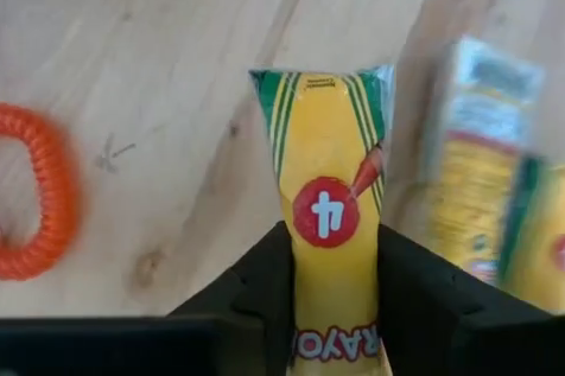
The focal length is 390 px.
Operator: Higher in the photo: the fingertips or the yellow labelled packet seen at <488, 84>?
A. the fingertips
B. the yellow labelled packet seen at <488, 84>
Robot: B
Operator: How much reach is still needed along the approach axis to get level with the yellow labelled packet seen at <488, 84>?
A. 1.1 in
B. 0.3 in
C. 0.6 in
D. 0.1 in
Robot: A
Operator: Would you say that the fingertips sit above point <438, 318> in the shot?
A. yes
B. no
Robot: A
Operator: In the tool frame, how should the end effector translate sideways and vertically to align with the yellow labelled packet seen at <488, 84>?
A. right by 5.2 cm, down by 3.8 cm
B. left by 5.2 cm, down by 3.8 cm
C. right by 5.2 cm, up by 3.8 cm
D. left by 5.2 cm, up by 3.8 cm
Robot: C
